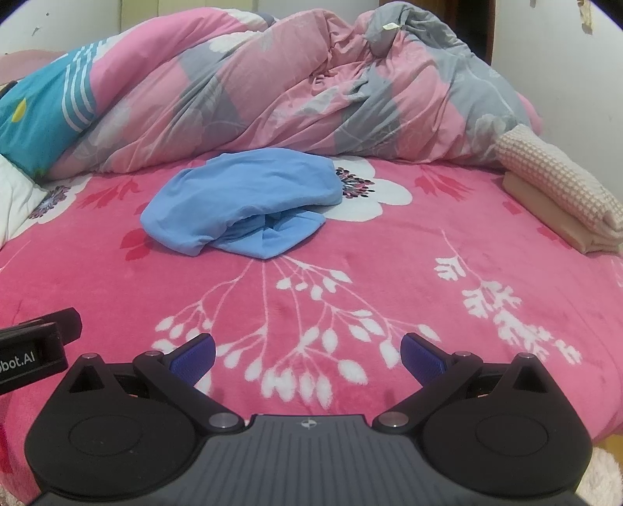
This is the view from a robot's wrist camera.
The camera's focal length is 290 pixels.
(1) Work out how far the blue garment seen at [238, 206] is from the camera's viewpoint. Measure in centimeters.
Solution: about 28.9 cm
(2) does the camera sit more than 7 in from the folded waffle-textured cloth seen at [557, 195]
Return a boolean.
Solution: true
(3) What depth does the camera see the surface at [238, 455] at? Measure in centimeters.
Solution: about 4.6 cm
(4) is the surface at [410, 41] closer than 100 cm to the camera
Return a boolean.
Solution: true
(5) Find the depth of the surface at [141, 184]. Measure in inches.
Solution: about 17.7 in
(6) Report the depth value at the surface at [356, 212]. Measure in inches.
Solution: about 14.7 in
